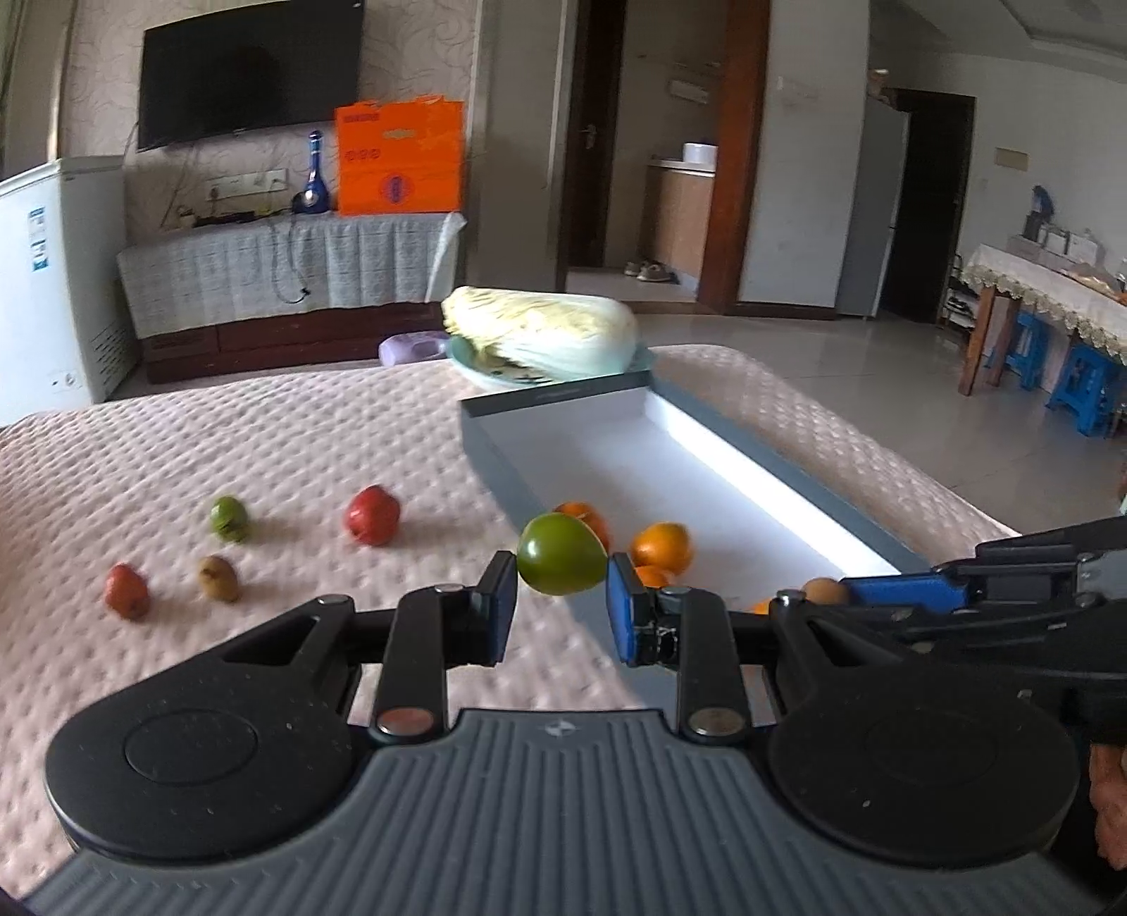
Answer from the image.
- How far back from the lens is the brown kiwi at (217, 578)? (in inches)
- 9.2 inches.
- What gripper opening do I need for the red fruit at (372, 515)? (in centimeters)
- 3.4 centimeters.
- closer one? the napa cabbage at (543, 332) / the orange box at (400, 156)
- The napa cabbage.
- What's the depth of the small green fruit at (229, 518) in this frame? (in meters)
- 0.276 meters.
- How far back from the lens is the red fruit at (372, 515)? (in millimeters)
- 290 millimeters.
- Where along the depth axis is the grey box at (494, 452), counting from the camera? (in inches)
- 12.8 inches.
